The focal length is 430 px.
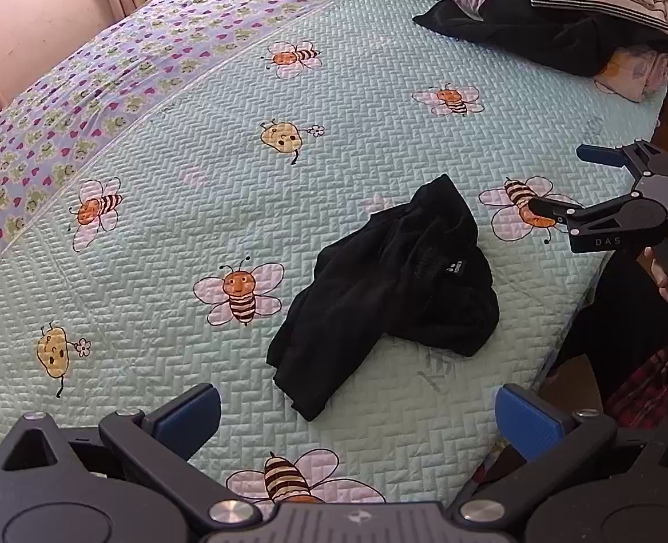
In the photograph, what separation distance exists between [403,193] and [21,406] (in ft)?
2.522

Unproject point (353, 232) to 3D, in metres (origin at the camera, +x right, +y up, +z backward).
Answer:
(0.031, 0.063, -0.684)

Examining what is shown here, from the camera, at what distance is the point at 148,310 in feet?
2.121

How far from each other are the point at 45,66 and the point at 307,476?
252.6cm

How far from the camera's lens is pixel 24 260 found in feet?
2.431

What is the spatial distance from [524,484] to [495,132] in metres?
0.829

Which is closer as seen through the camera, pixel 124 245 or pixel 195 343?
pixel 195 343

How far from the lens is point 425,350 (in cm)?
57.1

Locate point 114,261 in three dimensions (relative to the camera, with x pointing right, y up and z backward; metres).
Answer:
(-0.401, 0.021, -0.707)

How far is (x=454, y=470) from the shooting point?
0.484 meters

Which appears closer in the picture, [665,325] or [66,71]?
[665,325]

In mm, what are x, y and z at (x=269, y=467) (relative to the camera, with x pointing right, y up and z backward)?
(-87, -252, -510)

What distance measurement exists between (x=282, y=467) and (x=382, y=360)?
197 millimetres

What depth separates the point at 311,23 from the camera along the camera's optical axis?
107.5cm

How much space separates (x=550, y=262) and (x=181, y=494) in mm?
669

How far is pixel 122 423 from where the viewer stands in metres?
0.089

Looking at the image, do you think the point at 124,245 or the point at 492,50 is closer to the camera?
the point at 124,245

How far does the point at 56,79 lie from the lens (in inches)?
45.64

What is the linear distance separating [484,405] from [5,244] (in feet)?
3.399

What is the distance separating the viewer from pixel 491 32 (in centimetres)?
87.2

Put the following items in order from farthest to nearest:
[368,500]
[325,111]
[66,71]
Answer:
[66,71], [325,111], [368,500]

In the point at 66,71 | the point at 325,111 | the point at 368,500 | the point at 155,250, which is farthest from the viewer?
the point at 66,71

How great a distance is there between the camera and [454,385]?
54.2 cm
